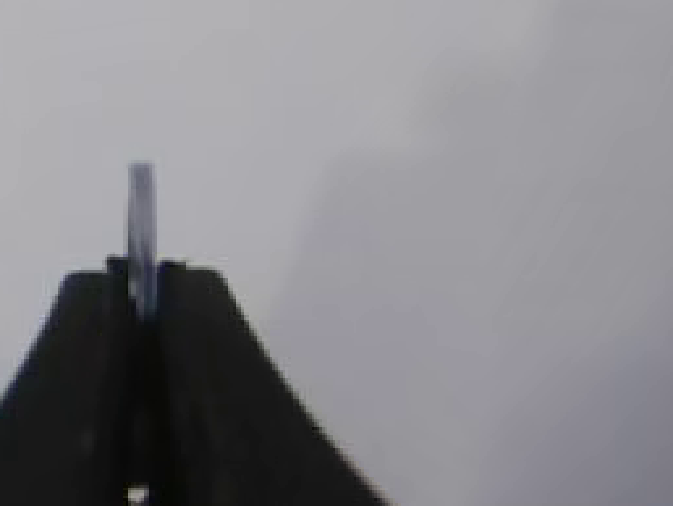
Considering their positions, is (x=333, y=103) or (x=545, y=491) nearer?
(x=545, y=491)

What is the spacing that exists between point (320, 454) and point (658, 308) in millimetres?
323

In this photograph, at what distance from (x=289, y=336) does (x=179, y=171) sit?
0.095 metres

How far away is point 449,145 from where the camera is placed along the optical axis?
45.7 centimetres

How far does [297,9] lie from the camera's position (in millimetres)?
524

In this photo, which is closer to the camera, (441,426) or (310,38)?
(441,426)

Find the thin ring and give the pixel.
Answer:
(140, 200)

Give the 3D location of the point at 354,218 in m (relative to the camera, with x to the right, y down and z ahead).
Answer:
(0.006, -0.012, 0.457)

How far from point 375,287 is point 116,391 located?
346mm

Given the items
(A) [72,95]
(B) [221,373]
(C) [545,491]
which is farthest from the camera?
(A) [72,95]

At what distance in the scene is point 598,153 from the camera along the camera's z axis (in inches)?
17.03

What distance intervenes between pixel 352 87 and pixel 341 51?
0.066ft

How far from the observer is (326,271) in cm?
44.9

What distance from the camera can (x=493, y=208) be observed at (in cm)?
43.7

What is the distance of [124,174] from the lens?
0.514m

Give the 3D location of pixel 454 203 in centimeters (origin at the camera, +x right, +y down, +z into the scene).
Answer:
(3.9, -1.7, 44.3)

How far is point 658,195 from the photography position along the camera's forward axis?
0.416m

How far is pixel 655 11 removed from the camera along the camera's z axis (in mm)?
453
